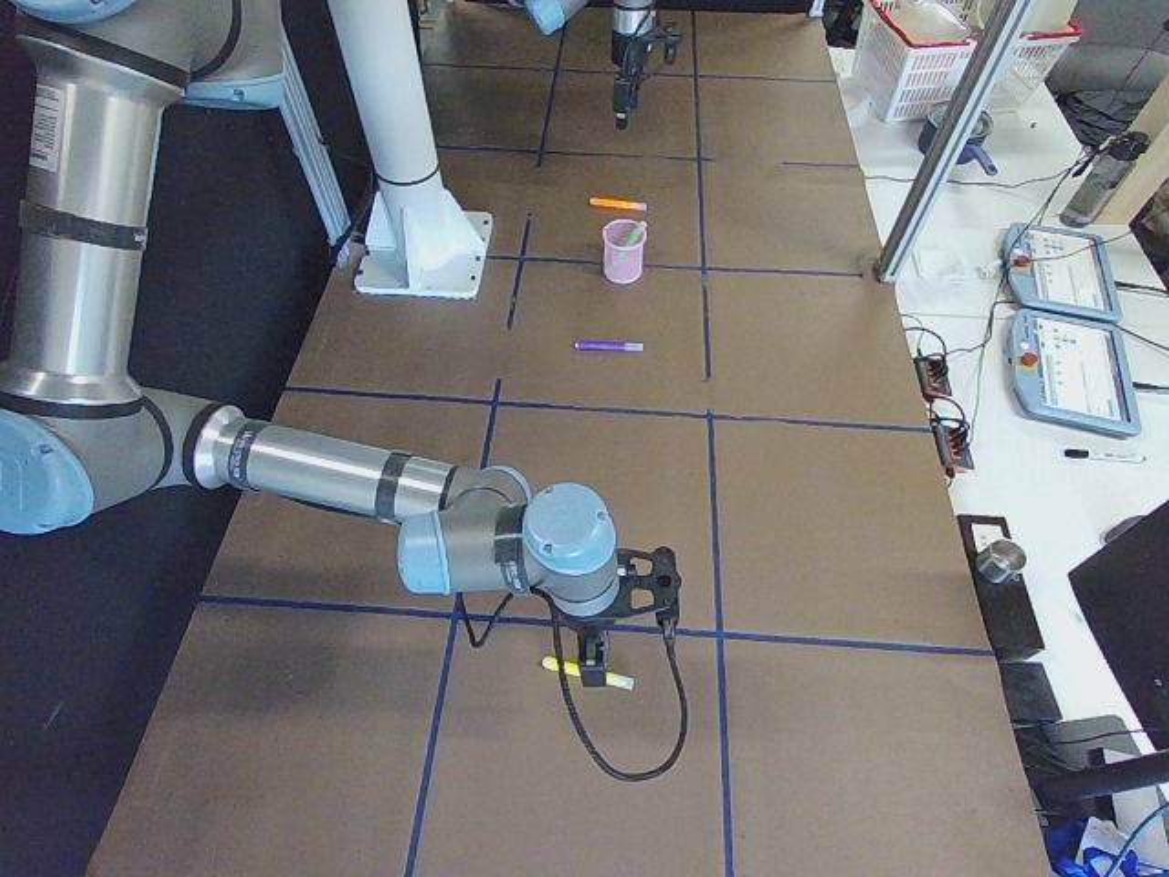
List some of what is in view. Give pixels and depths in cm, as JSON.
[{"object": "black monitor", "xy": [1122, 589], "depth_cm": 91.0}, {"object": "aluminium frame post", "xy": [945, 163], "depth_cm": 120.1}, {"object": "dark water bottle", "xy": [1118, 150], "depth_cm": 157.4}, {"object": "orange black connector module", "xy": [932, 371], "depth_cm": 138.7}, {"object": "orange highlighter pen", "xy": [603, 201], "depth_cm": 158.7}, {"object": "steel cup", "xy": [1000, 560], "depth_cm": 108.6}]
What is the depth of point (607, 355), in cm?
132.3
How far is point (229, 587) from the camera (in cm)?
105.2
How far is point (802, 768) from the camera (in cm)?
90.7
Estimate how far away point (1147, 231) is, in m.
1.846
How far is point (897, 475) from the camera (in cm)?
116.9
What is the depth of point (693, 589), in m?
1.048
